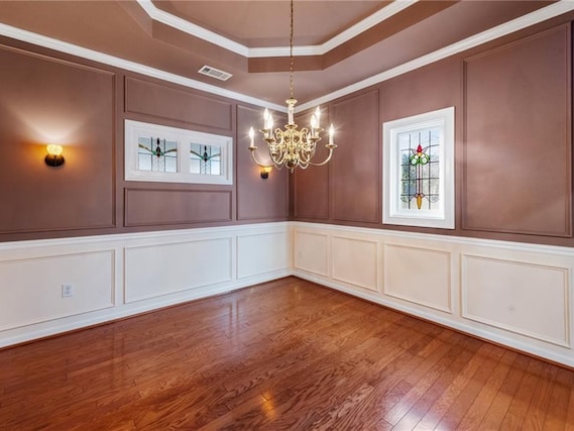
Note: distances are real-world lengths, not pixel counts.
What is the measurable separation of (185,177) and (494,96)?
11.9ft

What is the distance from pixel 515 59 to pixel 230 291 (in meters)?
4.29

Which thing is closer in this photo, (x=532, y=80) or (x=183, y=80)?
(x=532, y=80)

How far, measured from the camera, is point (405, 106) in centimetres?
347

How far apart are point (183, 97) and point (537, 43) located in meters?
3.82

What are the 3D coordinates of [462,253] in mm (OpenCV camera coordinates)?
(1858, 406, 3027)

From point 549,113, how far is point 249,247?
383 centimetres

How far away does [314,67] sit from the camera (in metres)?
3.58

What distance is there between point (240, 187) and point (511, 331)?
368 centimetres

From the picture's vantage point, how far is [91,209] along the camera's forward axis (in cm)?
321

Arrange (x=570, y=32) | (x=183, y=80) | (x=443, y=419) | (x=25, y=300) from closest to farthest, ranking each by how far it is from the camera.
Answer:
1. (x=443, y=419)
2. (x=570, y=32)
3. (x=25, y=300)
4. (x=183, y=80)

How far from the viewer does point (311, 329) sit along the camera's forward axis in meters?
3.13

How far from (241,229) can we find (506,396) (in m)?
3.51

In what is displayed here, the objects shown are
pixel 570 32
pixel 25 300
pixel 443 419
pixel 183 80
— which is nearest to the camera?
pixel 443 419

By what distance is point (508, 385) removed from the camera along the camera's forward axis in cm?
219

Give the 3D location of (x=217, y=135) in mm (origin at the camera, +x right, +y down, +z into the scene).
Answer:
(-1008, -1154, 4169)

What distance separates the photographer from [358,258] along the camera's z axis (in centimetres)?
409

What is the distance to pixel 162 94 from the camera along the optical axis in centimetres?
367

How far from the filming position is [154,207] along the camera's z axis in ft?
12.0

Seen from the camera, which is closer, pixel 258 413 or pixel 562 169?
pixel 258 413

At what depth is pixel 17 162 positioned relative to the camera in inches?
110

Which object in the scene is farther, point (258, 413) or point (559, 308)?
point (559, 308)

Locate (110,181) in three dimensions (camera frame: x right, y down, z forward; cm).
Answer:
(-204, -40, 333)
